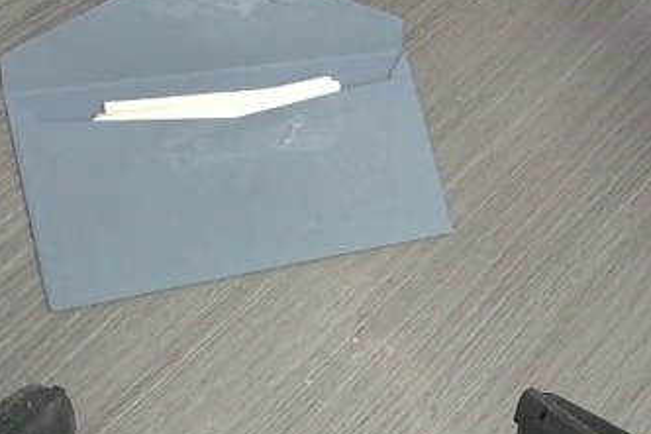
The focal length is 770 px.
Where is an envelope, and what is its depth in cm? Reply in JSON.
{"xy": [144, 207], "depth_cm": 38.3}
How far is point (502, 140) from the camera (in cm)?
45.6
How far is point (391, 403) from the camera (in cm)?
40.5
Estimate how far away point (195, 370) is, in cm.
37.6
